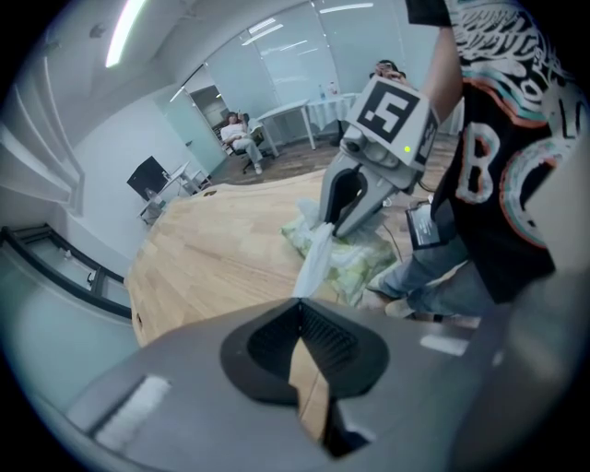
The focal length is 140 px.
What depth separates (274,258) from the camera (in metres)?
0.293

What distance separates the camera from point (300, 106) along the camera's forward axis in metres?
1.728

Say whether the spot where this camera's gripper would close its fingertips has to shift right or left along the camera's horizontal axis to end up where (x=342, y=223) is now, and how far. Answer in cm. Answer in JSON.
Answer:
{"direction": "right", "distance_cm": 5.3}

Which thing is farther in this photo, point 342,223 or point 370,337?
point 342,223

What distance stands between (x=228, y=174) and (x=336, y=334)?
3.537 meters

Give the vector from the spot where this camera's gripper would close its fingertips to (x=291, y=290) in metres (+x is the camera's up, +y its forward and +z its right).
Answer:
(-0.056, 0.132, -0.017)

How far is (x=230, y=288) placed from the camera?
11.19 inches

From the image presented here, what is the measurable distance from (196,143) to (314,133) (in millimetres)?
2805

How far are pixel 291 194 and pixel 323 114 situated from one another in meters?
2.212

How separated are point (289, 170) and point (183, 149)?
262.8 cm

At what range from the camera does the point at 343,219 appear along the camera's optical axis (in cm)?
18.0

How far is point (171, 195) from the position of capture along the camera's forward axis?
2.215 m

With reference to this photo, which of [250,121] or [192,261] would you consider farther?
[250,121]

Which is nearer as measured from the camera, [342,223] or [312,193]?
[342,223]

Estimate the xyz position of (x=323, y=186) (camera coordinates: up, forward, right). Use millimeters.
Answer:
(68, 201, 39)

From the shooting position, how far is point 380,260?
0.573 ft

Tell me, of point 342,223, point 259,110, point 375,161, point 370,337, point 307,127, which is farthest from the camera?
point 259,110

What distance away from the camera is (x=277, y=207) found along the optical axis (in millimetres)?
385

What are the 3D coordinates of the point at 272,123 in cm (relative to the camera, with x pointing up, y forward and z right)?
(230.1, 247.0, -51.8)

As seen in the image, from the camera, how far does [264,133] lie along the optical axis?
2.250 meters

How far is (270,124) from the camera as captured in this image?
2506 millimetres

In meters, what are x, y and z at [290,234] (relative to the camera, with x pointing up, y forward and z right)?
(-0.005, 0.239, -0.011)

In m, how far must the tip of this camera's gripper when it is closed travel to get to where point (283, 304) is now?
0.022

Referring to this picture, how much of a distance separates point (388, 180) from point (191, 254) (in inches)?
21.86

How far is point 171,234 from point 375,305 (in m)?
1.214

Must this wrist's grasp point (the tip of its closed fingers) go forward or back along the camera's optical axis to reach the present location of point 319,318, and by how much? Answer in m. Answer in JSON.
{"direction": "back", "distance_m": 0.026}

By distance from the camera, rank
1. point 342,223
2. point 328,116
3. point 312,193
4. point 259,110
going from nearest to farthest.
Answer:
point 342,223, point 312,193, point 328,116, point 259,110
